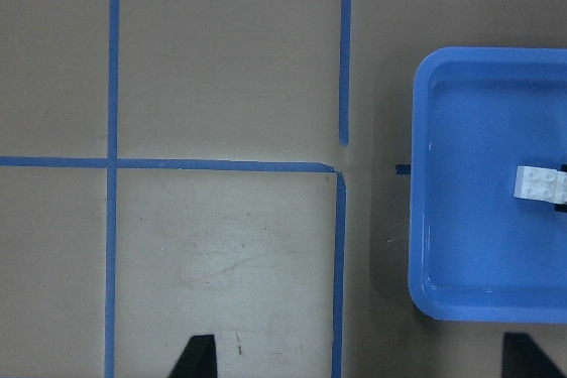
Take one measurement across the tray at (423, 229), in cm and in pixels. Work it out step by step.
Real span ≈ 26.4 cm
Opposite edges: (526, 322), (531, 48)
Span in the image = √((531 - 526)² + (322 - 48)²) = 274 px
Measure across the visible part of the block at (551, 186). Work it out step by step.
Real span ≈ 3.3 cm
Opposite edges: (549, 203), (554, 170)
Span in the image = √((554 - 549)² + (203 - 170)²) = 33 px
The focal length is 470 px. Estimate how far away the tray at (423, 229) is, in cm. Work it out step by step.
Distance from the camera = focal length × real span / span in the image = 470 × 26.4 / 274 = 45.3 cm
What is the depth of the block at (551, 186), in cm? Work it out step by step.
Distance from the camera = focal length × real span / span in the image = 470 × 3.3 / 33 = 47.0 cm
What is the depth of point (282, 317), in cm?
49.3
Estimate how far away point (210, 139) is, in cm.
49.0
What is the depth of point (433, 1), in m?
0.48
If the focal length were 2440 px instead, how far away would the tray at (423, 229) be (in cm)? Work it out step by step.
Distance from the camera = focal length × real span / span in the image = 2440 × 26.4 / 274 = 235.1 cm
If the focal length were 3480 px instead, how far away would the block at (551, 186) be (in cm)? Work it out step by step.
Distance from the camera = focal length × real span / span in the image = 3480 × 3.3 / 33 = 348.0 cm
